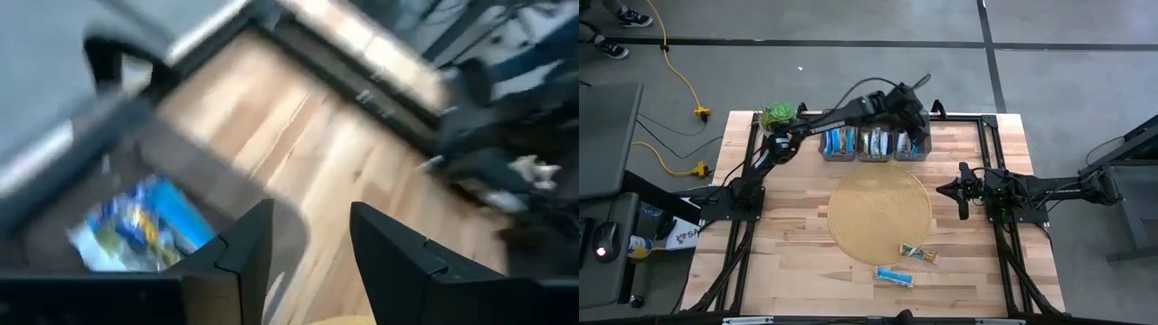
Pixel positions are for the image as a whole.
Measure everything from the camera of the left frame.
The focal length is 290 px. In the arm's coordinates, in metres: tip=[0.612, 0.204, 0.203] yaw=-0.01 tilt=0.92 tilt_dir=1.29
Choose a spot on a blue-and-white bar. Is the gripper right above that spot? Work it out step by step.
Blue-and-white bar: pixel (136, 225)
Going straight down, the gripper lands at: (234, 285)
Error right in the image: about -0.086 m
Error up in the image: about 0.035 m
Image right, in the arm's axes = (cos(yaw), sin(yaw)) = (cos(-0.01), sin(-0.01)) = (1.000, -0.010)
Image up, in the arm's axes = (-sin(yaw), cos(yaw)) = (0.010, 1.000)
Move = error right * image right + error up * image up = -0.086 * (1.000, -0.010) + 0.035 * (0.010, 1.000) = (-0.086, 0.036) m
New position = tip + move = (0.612, 0.204) + (-0.086, 0.036) = (0.526, 0.240) m
Length of the move = sqrt((-0.086)^2 + 0.036^2) = 0.093 m
Lined up (within 0.02 m)? 0.093 >= 0.02, so no
